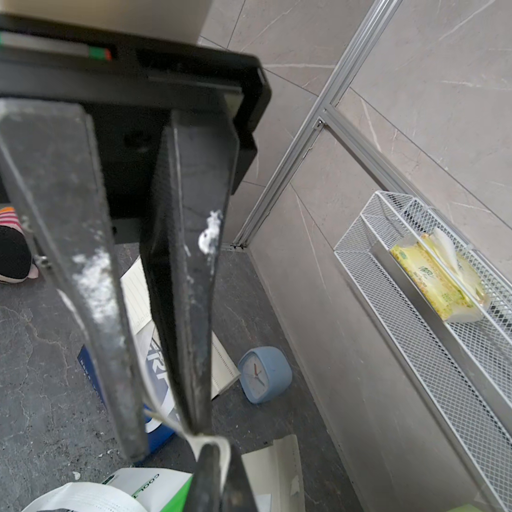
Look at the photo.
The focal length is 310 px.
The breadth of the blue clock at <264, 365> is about 4.2 in.
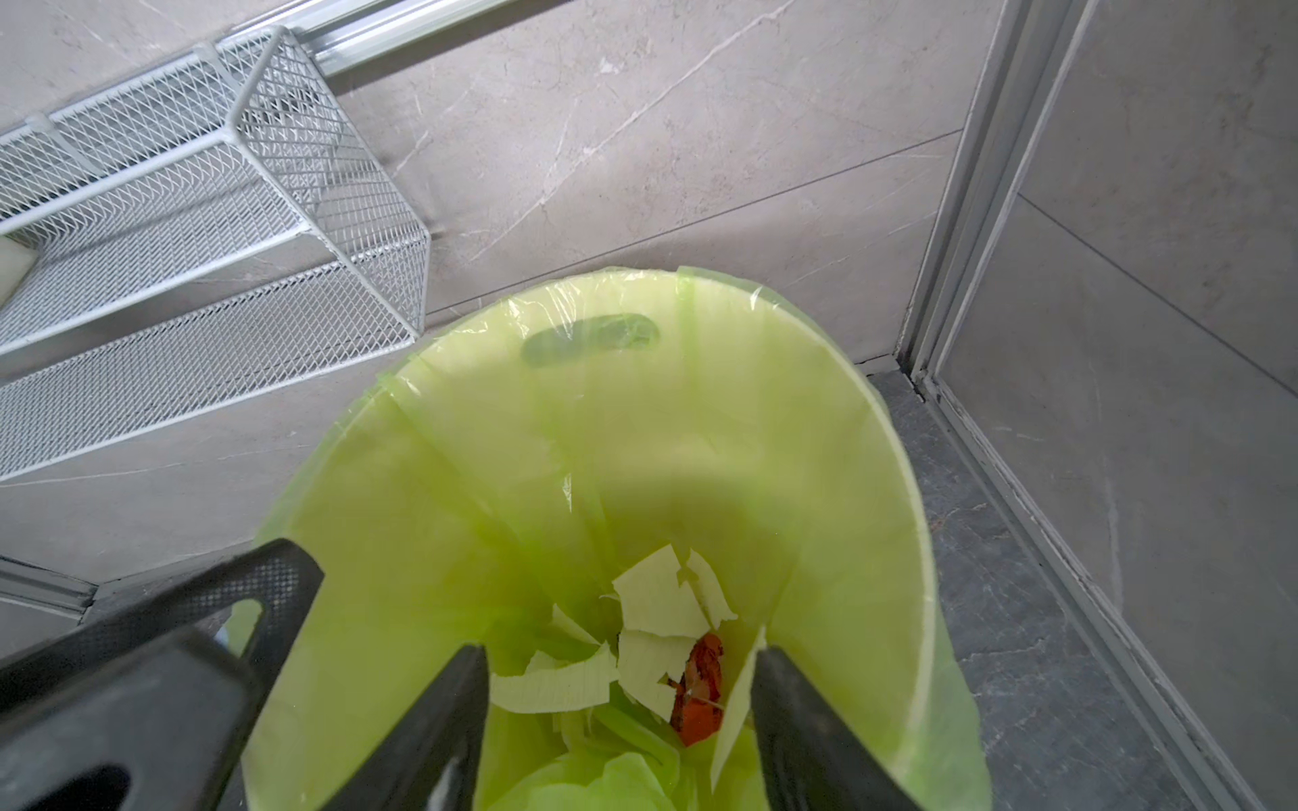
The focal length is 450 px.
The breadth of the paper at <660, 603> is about 2.3 in.
